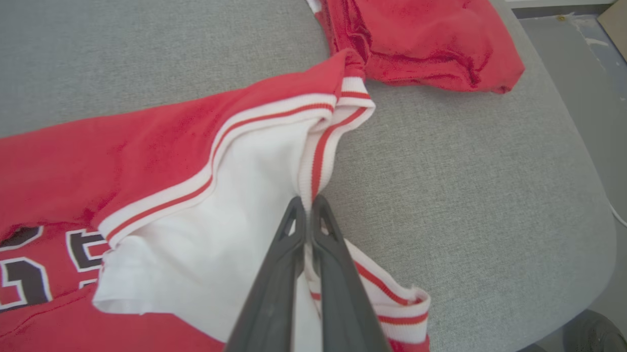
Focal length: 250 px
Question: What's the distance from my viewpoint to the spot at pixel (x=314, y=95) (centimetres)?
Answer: Roughly 12.3 centimetres

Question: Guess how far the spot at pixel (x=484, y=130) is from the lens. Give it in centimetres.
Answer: Roughly 19.5 centimetres

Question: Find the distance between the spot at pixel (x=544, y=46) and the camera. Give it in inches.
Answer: Roughly 27.0 inches

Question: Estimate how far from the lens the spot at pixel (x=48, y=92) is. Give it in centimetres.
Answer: Roughly 17.6 centimetres

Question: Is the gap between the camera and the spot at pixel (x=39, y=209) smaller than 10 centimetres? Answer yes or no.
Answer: No

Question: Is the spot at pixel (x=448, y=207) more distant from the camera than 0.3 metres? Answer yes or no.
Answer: No

